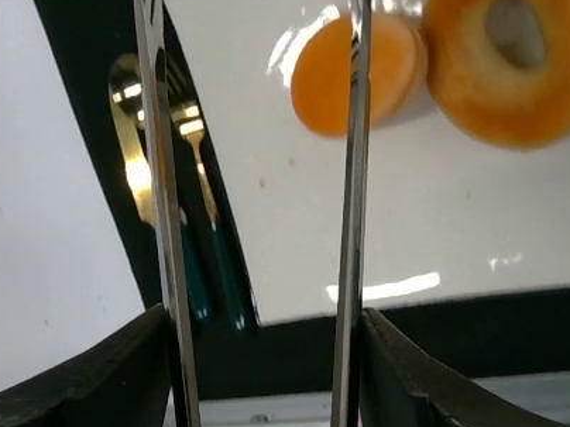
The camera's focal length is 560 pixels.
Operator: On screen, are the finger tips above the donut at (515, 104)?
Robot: No.
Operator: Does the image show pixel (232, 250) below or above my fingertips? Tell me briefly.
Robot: Pixel (232, 250) appears above the fingertips in the image.
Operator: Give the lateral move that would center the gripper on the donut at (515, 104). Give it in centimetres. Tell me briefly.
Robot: Looks like 10.9 cm right.
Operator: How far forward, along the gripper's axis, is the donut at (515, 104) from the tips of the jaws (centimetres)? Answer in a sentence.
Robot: It's 12.8 cm.
